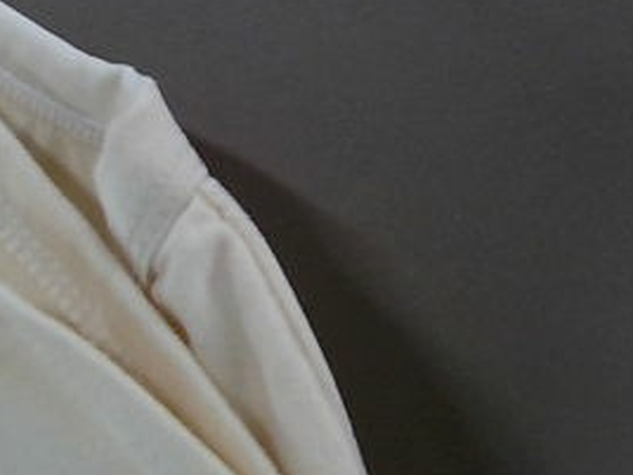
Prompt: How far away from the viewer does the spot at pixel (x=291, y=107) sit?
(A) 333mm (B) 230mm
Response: B

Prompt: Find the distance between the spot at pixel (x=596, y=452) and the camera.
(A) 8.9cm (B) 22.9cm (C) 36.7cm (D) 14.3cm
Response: B

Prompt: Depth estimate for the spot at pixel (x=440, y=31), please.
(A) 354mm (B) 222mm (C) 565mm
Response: B

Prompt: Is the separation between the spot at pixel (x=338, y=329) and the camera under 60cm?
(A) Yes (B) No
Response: A

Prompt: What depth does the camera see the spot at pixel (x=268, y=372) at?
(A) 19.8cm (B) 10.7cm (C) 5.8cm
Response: A

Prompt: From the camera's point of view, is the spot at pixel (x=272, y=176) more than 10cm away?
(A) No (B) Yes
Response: B

